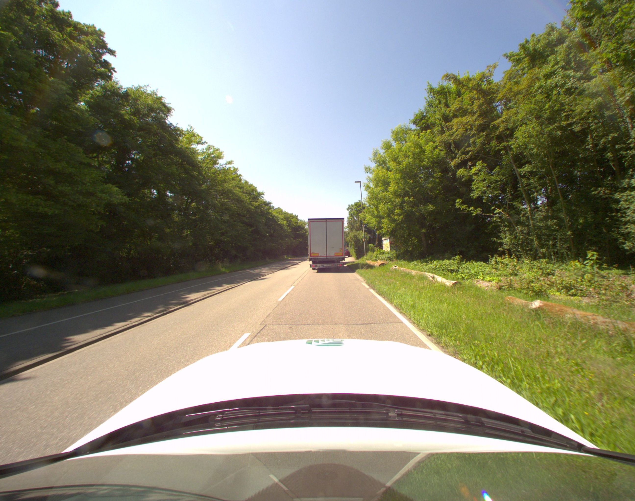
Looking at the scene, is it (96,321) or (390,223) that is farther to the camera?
(390,223)

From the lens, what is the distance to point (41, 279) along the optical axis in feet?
46.4

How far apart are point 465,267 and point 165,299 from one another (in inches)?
493

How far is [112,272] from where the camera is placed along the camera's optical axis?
16.4 meters

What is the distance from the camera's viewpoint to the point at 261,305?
6830 millimetres

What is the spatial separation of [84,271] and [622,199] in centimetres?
2673

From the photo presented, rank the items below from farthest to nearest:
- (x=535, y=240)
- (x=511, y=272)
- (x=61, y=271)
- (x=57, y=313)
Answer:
(x=61, y=271)
(x=535, y=240)
(x=511, y=272)
(x=57, y=313)

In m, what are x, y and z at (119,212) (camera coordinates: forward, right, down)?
(12.94, -11.03, -1.95)

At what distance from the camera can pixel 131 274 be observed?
685 inches

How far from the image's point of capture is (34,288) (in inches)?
466

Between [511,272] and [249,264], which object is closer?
[511,272]

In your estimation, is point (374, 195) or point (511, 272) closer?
point (511, 272)

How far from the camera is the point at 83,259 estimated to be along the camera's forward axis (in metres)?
15.0

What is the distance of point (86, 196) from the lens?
1060cm

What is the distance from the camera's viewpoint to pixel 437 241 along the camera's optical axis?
17806 millimetres

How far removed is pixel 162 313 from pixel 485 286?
408 inches

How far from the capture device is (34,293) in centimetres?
1178

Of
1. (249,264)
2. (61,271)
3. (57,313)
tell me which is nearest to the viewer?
(57,313)

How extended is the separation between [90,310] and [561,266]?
17.2m

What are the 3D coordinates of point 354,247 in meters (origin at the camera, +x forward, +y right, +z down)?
(33.18, 4.55, -0.24)

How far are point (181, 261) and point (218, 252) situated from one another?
7.63m

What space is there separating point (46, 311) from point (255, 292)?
257 inches

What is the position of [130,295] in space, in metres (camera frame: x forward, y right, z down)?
(10.51, -8.47, 2.04)
